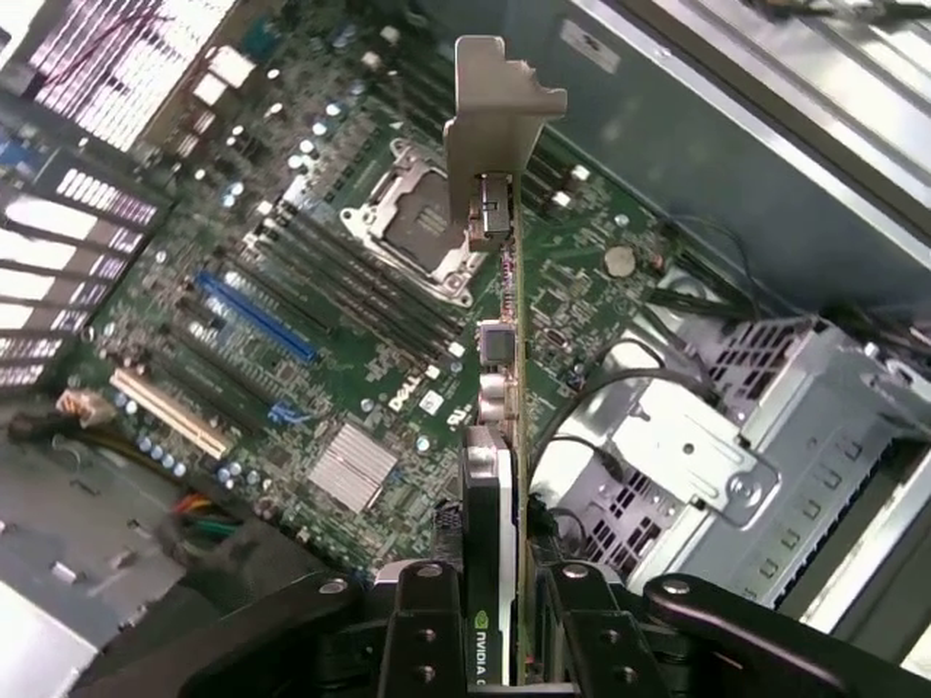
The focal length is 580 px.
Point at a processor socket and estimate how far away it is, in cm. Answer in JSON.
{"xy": [402, 224], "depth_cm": 36.9}
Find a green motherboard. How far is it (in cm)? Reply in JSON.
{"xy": [376, 294], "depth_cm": 36.9}
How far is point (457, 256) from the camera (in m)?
0.368
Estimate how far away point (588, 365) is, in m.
0.375
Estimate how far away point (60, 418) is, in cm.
32.5
